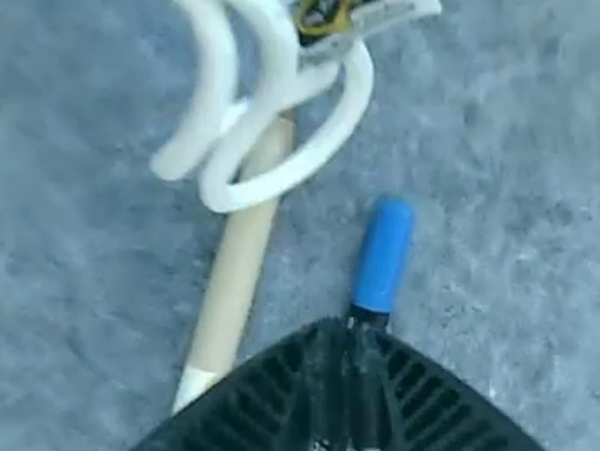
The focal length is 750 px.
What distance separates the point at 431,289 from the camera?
18.6 centimetres

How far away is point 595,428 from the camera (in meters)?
0.18

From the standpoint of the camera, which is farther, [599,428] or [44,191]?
[44,191]

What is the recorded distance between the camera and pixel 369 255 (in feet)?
0.59

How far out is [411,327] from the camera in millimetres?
187

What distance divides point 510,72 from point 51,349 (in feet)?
0.45

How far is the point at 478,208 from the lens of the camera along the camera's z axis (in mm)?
184

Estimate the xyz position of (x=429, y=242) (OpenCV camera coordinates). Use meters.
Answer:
(0.032, 0.004, 0.186)

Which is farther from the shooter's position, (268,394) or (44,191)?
(44,191)

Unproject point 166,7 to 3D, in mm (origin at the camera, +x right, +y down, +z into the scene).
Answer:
(-34, -56, 197)

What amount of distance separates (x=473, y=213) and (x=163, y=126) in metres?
0.08

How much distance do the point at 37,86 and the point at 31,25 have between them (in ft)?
0.05

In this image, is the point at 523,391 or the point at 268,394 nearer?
the point at 268,394

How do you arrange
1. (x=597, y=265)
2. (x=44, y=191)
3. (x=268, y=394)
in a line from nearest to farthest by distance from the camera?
(x=268, y=394)
(x=597, y=265)
(x=44, y=191)

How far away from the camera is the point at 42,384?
20.5cm

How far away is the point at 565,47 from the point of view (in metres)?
0.18

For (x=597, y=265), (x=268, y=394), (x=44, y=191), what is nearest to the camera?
(x=268, y=394)

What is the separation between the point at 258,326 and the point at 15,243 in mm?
66

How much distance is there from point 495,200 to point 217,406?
0.338 feet

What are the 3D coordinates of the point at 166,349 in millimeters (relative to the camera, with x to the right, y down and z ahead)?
(-33, 31, 199)

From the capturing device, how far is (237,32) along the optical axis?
19.4cm

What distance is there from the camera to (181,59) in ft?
0.65

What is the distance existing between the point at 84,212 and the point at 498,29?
0.12m
